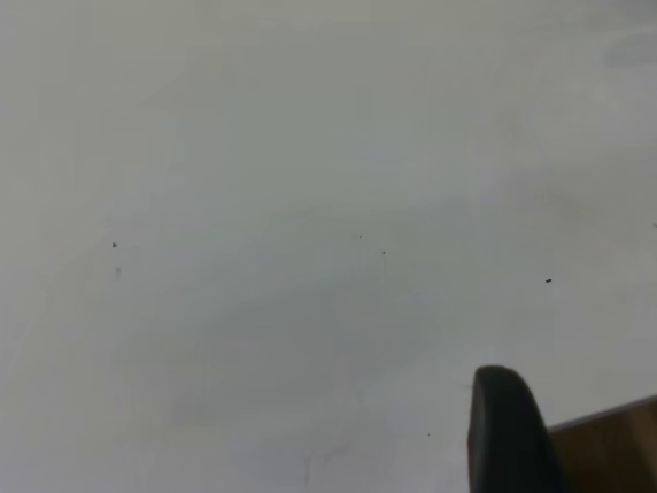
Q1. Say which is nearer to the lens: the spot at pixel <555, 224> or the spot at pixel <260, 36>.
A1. the spot at pixel <555, 224>

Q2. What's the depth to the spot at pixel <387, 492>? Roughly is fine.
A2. 40 centimetres

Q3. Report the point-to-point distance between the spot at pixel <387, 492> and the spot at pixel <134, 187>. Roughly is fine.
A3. 27 centimetres

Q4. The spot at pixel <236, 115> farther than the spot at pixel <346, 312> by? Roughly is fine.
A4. 8 centimetres

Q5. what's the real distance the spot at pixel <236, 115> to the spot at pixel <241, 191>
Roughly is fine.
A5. 7 centimetres

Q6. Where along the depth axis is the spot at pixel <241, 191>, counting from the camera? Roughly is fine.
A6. 50 centimetres

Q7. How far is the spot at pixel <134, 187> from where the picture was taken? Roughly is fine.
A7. 51 centimetres

